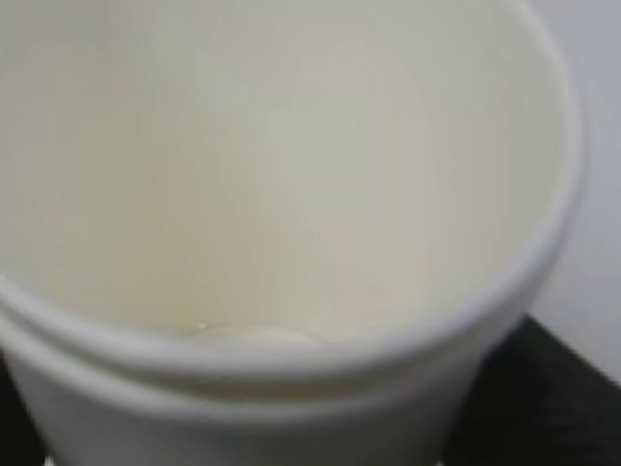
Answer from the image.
| pixel <486, 110> distance to camera | 9.7 cm |
| pixel <243, 252> camera distance | 14.2 cm |
| depth offset pixel <170, 218> relative to pixel <481, 453> | 2.8 cm |
